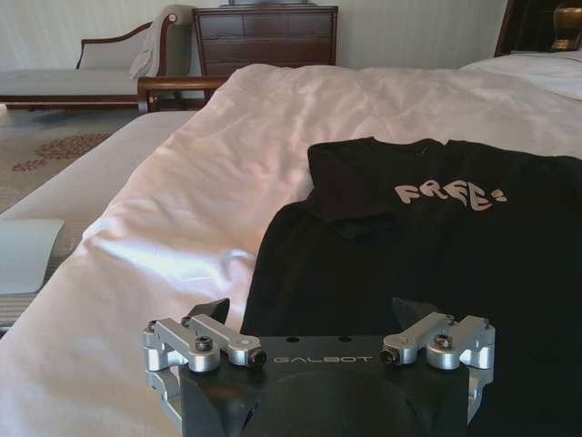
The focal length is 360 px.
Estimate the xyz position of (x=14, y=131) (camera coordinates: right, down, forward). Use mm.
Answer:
(-2309, -753, 2936)

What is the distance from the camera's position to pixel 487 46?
10.799 feet

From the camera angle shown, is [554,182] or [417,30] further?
[417,30]

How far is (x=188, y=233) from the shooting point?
423mm

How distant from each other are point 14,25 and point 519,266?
4.423m

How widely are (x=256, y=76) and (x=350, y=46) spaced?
2.283m

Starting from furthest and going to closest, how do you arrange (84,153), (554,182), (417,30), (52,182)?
1. (417,30)
2. (84,153)
3. (52,182)
4. (554,182)

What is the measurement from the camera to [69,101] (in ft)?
9.630

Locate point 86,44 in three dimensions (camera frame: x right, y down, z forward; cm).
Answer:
(-189.0, -163.7, 325.4)

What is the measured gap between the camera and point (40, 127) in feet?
9.844

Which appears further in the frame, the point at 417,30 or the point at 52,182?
the point at 417,30

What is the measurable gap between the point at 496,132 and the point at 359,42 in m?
2.919

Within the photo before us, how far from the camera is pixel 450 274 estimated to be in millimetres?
372

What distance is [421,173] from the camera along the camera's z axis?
0.569 metres

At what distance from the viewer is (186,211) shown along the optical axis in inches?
18.06

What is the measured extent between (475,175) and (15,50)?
4.329m

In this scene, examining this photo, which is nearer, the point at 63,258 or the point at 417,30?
the point at 63,258

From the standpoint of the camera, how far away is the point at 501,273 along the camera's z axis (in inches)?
14.67

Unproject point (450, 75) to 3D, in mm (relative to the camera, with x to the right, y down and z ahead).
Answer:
(623, -582, 1404)

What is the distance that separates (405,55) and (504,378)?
3.620 m

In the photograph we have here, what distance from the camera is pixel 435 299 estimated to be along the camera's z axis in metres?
0.346

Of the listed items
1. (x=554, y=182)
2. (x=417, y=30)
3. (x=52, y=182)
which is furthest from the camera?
(x=417, y=30)

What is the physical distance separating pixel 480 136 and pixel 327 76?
72.8 cm
